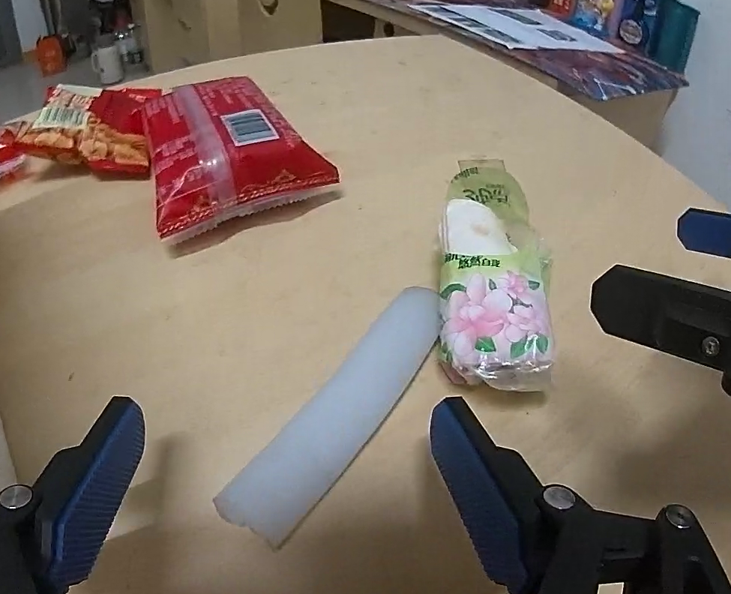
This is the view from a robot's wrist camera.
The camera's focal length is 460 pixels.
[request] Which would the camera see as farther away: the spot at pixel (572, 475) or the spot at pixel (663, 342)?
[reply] The spot at pixel (572, 475)
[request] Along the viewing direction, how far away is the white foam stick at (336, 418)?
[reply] 5.5 in
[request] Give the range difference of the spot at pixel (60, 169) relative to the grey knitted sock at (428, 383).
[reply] Not in frame
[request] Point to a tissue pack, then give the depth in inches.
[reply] (497, 306), 6.0 in
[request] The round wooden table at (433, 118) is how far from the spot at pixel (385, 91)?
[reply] 2.1 in
